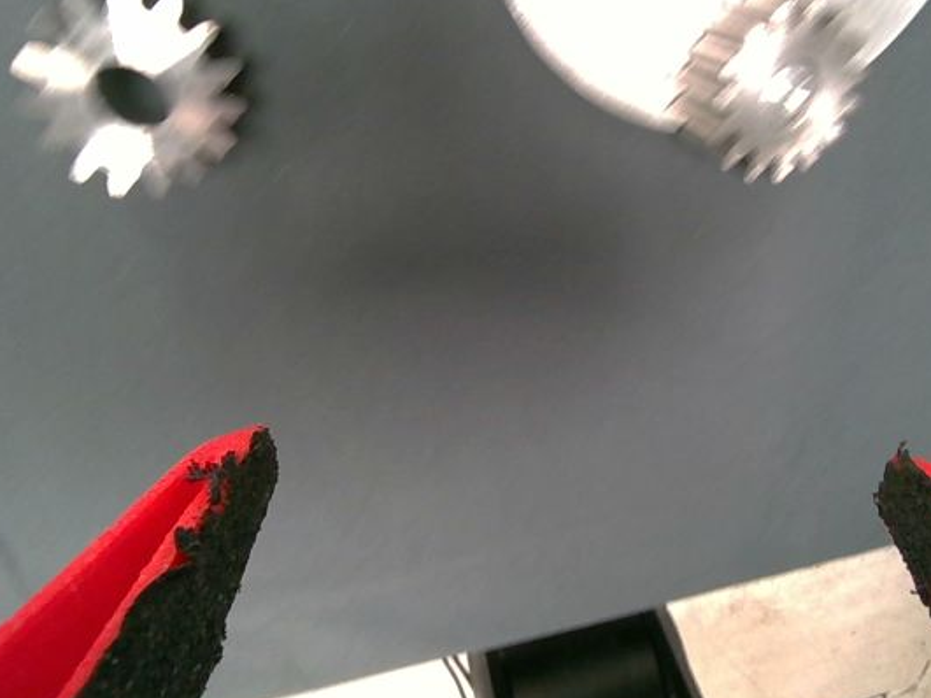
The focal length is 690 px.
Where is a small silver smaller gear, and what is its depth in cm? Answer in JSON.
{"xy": [93, 39], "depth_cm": 13.9}
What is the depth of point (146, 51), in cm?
14.2
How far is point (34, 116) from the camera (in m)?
0.163
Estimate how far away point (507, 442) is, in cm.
24.7
